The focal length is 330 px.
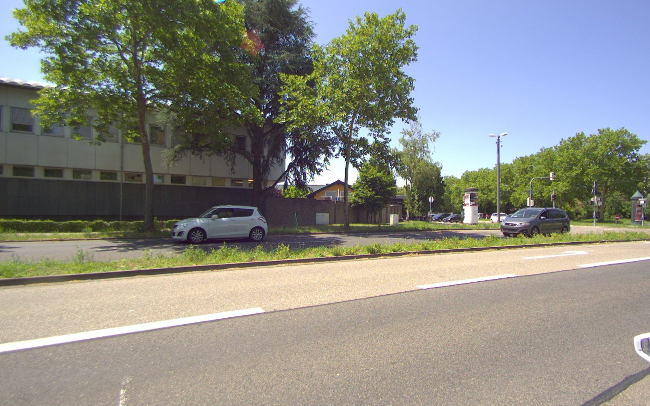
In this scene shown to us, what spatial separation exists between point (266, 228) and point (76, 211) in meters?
16.5

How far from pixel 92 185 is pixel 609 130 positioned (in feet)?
241

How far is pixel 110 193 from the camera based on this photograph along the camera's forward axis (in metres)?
23.5

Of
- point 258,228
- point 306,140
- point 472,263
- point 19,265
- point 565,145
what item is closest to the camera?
point 19,265

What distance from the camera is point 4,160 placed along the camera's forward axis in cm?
2035

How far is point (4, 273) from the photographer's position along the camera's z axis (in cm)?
623

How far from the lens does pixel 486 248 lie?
12236mm

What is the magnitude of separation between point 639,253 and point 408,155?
33.1m

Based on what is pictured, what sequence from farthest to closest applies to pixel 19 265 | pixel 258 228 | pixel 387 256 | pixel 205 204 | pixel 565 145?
1. pixel 565 145
2. pixel 205 204
3. pixel 258 228
4. pixel 387 256
5. pixel 19 265

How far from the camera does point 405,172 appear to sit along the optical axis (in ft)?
143

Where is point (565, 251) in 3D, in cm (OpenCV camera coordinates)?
(826, 153, 1157)

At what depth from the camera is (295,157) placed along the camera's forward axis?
988 inches

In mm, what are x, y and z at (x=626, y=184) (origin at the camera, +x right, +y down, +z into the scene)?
(49910, -3313, 55642)

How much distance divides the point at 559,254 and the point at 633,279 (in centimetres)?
389

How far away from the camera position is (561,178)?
212ft

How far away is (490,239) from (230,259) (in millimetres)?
10763

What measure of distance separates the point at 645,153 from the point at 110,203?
74013mm

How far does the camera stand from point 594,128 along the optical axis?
60.7m

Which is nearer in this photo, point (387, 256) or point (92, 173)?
point (387, 256)

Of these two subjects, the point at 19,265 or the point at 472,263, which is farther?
the point at 472,263

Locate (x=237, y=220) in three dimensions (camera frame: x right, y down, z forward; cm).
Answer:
(-374, 59, 1381)

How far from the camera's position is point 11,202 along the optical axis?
2087 cm
